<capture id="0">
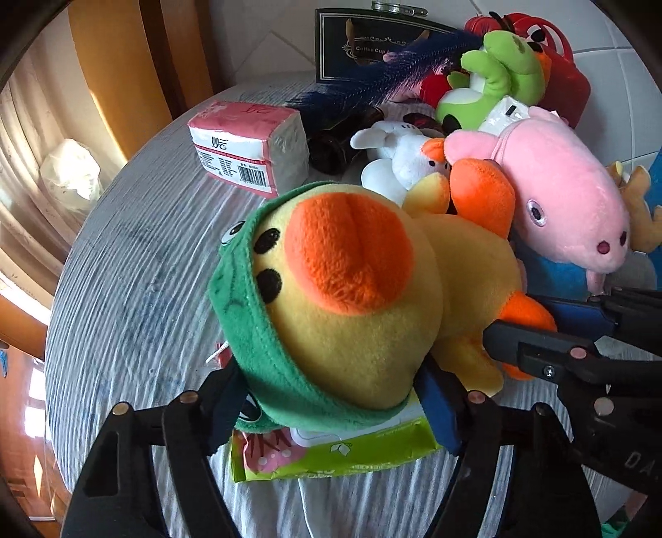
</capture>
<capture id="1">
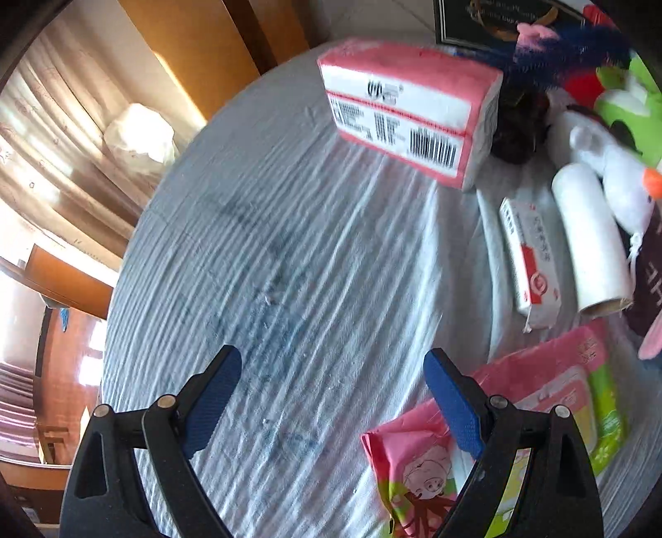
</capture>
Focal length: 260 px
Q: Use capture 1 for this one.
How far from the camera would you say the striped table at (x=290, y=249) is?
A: 15.7 centimetres
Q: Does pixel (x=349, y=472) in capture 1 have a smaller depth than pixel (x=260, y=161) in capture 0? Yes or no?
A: yes
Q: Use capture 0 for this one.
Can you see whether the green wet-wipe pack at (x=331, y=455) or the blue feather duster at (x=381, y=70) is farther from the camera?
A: the blue feather duster
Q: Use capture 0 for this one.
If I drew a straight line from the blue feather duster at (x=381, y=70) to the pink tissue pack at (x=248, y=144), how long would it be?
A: 15.6 centimetres
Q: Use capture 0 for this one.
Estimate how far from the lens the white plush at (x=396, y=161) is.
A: 16.8 centimetres
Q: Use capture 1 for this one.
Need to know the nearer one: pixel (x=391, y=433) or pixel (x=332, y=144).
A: pixel (x=391, y=433)
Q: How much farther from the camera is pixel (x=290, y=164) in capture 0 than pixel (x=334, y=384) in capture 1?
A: 7.5 centimetres
